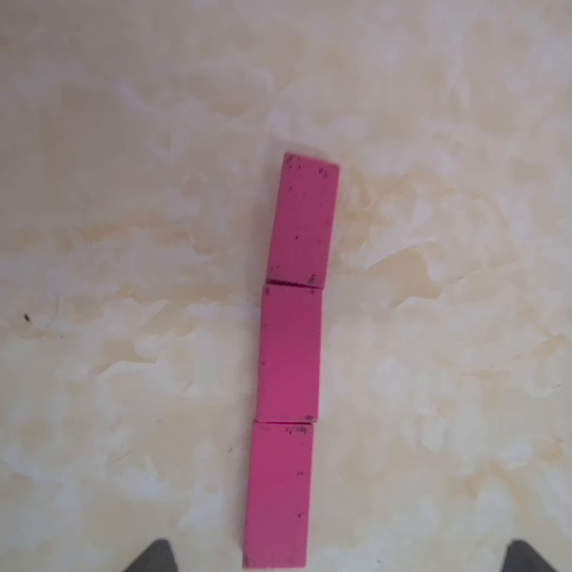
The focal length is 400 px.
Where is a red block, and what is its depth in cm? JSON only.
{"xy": [309, 178], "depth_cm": 19.6}
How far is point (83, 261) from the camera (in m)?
0.19
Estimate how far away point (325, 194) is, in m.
0.20
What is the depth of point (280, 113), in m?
0.21
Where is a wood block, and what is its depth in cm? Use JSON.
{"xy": [293, 304], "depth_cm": 18.9}
